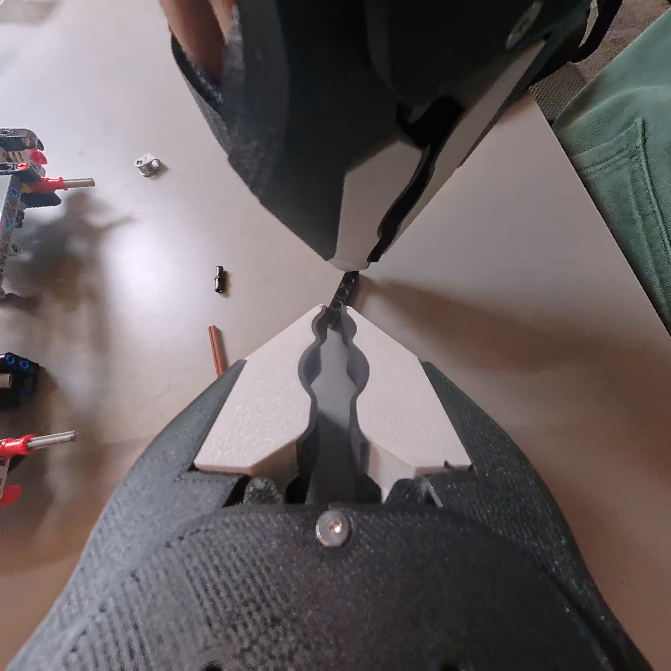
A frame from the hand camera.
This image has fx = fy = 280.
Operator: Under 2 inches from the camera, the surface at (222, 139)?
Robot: No.
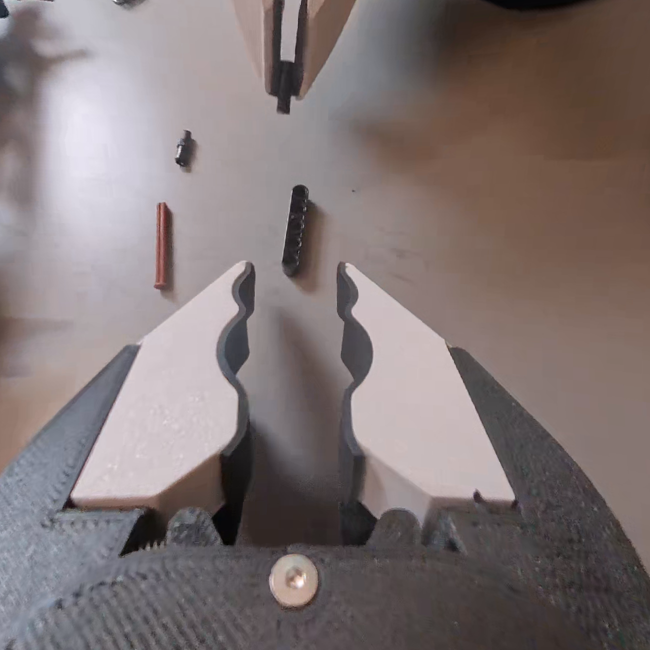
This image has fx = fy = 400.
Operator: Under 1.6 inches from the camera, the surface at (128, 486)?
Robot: No.
